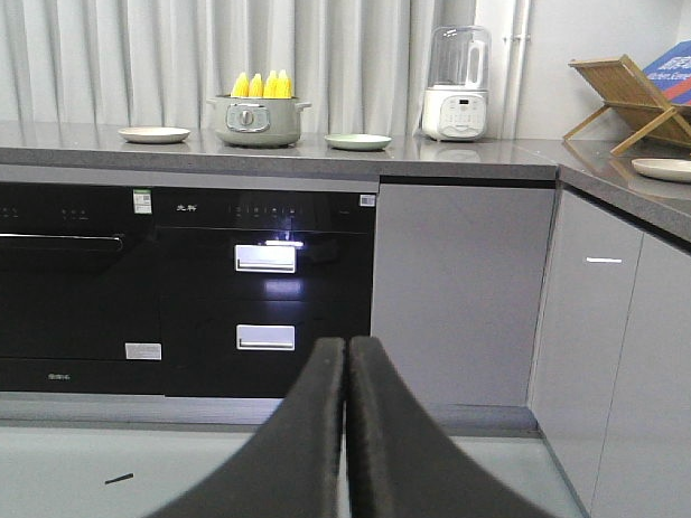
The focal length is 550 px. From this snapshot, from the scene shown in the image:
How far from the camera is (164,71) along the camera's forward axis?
1.98 m

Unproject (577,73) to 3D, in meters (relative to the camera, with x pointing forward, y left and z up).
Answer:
(1.936, -0.815, 0.655)

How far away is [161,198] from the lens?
145.9cm

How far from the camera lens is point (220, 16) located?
1893 millimetres

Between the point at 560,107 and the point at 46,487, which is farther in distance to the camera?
the point at 560,107

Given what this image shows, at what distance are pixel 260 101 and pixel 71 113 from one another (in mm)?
931

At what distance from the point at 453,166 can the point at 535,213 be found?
0.847ft

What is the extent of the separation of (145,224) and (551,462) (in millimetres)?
1285

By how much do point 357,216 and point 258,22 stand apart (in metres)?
0.89

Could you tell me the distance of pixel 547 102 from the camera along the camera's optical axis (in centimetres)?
197.1

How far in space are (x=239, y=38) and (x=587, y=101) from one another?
125.0cm

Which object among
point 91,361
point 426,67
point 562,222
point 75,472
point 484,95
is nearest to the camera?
point 562,222

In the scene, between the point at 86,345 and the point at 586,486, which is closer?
the point at 586,486

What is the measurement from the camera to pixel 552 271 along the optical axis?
1468mm

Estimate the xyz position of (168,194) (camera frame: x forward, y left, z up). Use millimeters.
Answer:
(1456, 463, 171)

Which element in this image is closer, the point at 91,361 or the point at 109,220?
the point at 109,220

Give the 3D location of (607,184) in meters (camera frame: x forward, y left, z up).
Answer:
(1.168, -0.553, 0.159)

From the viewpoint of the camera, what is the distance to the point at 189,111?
2.00 meters

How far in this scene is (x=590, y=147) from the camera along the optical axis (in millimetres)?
1776

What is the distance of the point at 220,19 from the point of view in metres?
1.90

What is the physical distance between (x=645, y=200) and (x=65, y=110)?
1895mm

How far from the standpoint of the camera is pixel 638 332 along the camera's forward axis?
1.04 metres

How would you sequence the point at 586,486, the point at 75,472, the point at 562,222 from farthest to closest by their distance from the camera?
the point at 75,472, the point at 562,222, the point at 586,486
